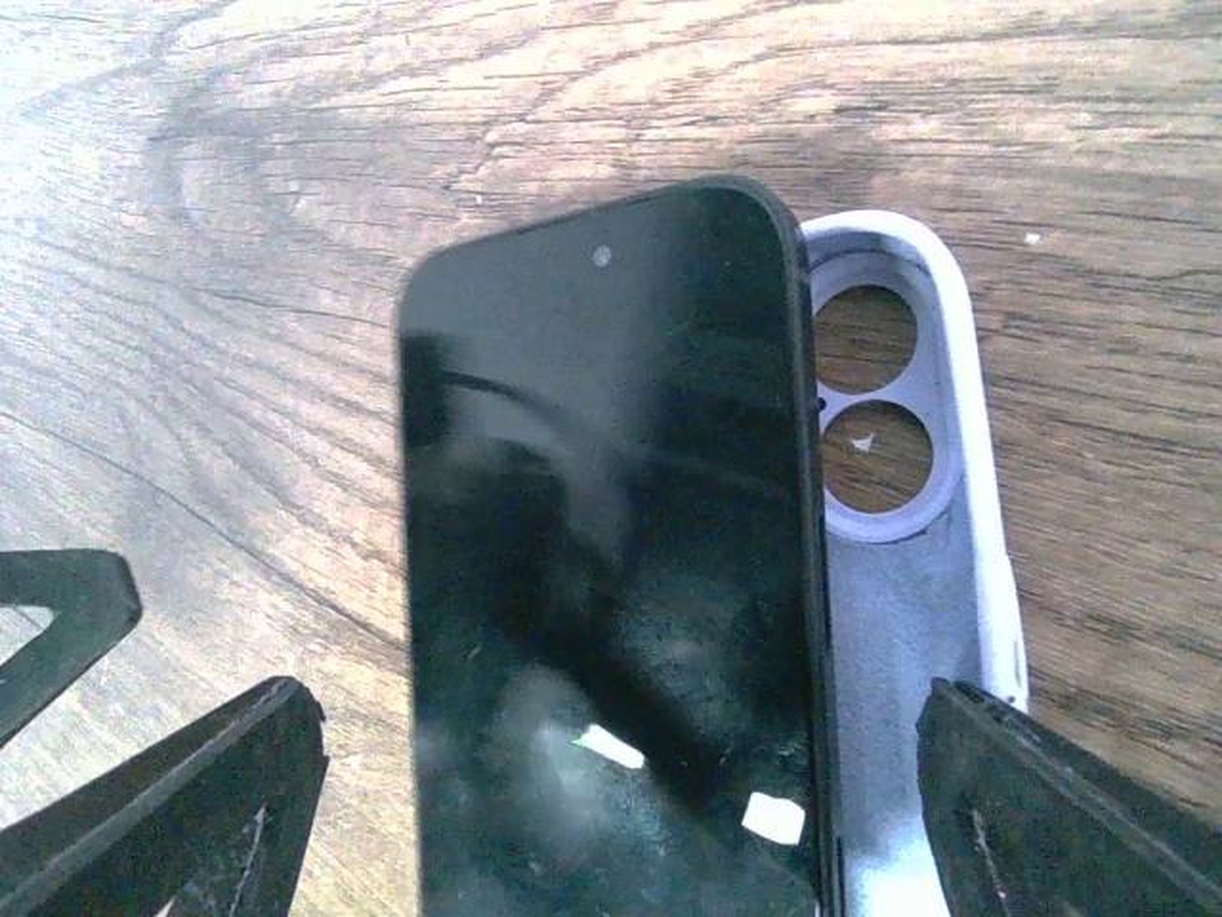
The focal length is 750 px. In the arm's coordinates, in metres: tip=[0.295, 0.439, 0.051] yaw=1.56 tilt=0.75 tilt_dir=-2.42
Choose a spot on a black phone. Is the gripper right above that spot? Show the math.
Black phone: at (621, 660)
Where the gripper would land: (647, 715)
Offset right in the picture ≈ -0.004 m
Offset up in the picture ≈ 0.007 m
Picture right, in the arm's axes = (cos(yaw), sin(yaw)) = (cos(1.56), sin(1.56)) = (0.011, 1.000)
Picture up, in the arm's axes = (-sin(yaw), cos(yaw)) = (-1.000, 0.011)
Move = offset right × picture right + offset up × picture up = -0.004 × (0.011, 1.000) + 0.007 × (-1.000, 0.011) = (-0.007, -0.004) m
New position = tip + move = (0.295, 0.439) + (-0.007, -0.004) = (0.288, 0.435) m
Distance to move = √((-0.007)² + (-0.004)²) = 0.008 m
Lined up (within 0.02 m)? 0.008 < 0.02, so yes
